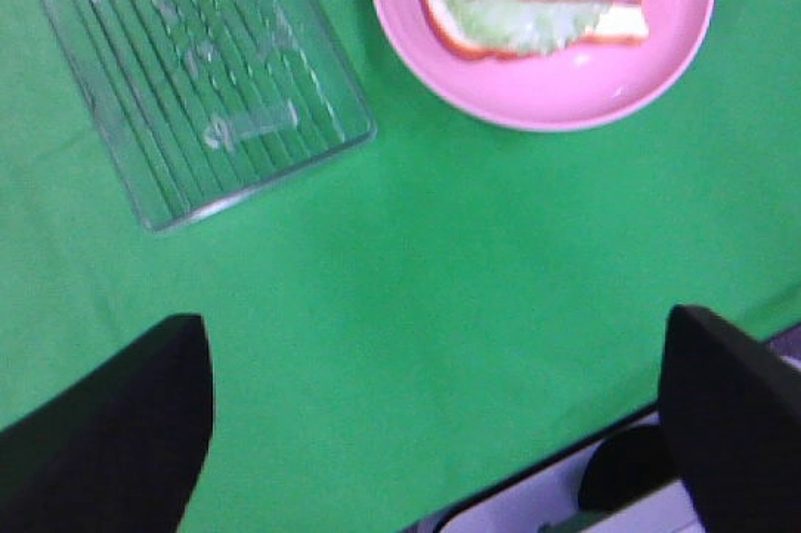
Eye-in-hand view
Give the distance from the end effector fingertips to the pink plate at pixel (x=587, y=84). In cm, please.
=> approx. 35.8 centimetres
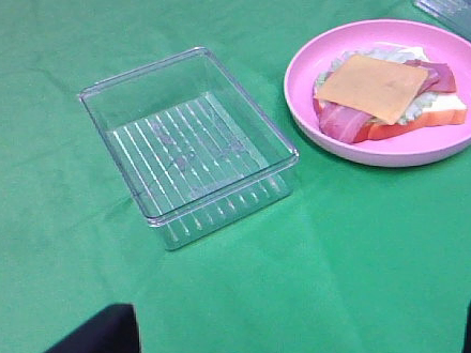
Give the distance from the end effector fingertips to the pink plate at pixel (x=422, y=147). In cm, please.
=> approx. 40.1 centimetres
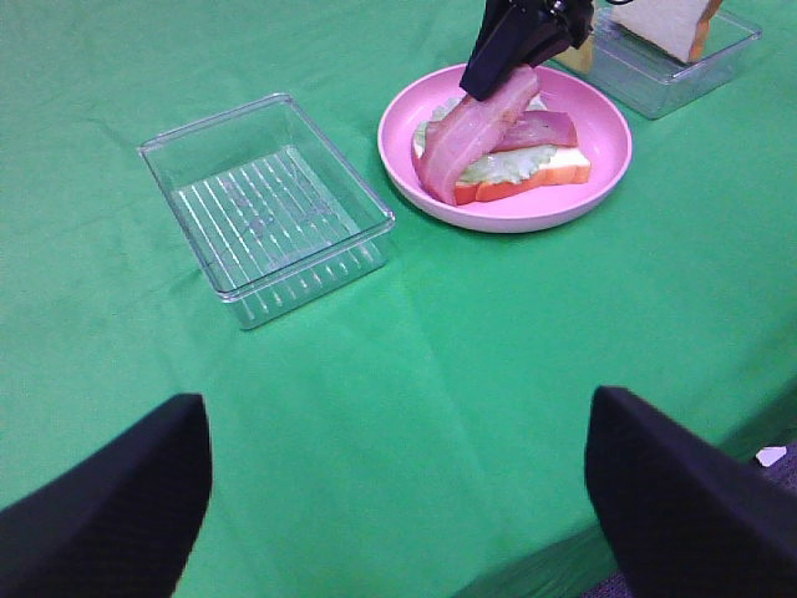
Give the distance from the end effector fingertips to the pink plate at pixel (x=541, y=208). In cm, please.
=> approx. 40.3 centimetres
